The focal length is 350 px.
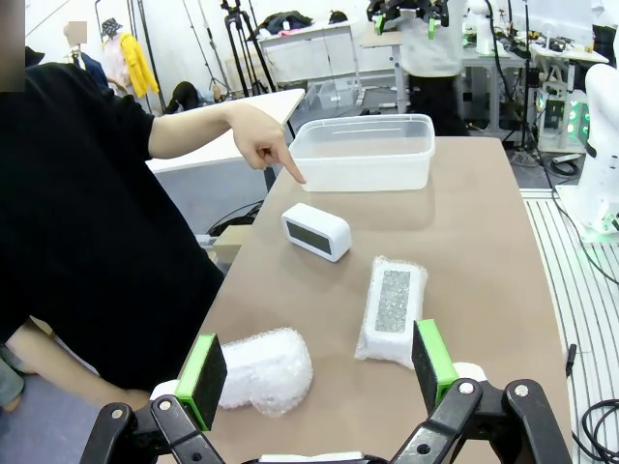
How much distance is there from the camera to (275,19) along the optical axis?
298.8 centimetres

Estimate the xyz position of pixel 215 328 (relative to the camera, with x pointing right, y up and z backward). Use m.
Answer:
(-0.170, -0.157, -0.584)

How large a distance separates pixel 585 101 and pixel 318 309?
8.411 ft

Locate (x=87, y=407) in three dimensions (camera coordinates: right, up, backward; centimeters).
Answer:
(-119.2, -89.8, -143.8)

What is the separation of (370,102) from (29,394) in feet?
12.495

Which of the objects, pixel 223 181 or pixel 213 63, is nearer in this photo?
pixel 223 181

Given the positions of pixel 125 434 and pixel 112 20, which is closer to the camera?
pixel 125 434

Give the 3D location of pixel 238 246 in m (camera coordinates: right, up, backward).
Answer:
(-0.383, -0.047, -1.788)

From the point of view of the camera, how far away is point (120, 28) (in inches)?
119.62

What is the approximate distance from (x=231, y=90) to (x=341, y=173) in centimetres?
396.9

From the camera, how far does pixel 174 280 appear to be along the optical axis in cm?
64.2

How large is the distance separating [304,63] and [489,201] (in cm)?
350.7

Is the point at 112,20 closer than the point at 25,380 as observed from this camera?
No

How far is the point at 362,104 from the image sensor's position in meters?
3.364

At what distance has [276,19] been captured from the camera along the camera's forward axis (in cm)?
298.8

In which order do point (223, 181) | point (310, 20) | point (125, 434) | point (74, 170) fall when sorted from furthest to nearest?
1. point (310, 20)
2. point (223, 181)
3. point (74, 170)
4. point (125, 434)

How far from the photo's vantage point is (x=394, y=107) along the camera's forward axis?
10.406 feet

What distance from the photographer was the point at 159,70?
411.3cm

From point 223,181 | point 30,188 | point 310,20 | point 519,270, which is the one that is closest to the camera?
point 30,188

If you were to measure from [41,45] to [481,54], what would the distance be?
4.484 meters

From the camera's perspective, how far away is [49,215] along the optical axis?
1.347 feet

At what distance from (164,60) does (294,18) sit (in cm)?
208.0

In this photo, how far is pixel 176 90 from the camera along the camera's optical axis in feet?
12.886
